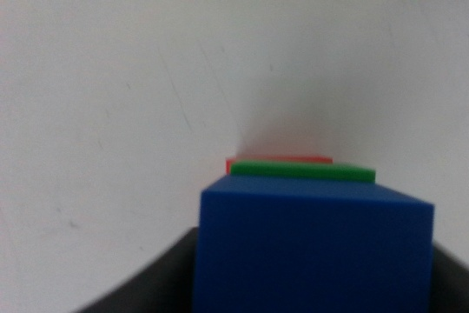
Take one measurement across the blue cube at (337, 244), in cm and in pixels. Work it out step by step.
Real size ≈ 5.9 cm
Endpoints: (198, 244), (431, 244)
Size in pixels = 431 − 198 = 233 px
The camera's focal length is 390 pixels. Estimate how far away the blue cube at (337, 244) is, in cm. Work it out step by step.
Depth = focal length × real size / size in pixels = 390 × 5.9 / 233 = 9.9 cm
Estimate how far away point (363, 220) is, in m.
0.10
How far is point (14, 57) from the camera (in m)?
0.22
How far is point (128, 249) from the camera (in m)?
0.23
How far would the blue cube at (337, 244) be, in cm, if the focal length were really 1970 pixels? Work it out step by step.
Depth = focal length × real size / size in pixels = 1970 × 5.9 / 233 = 49.9 cm
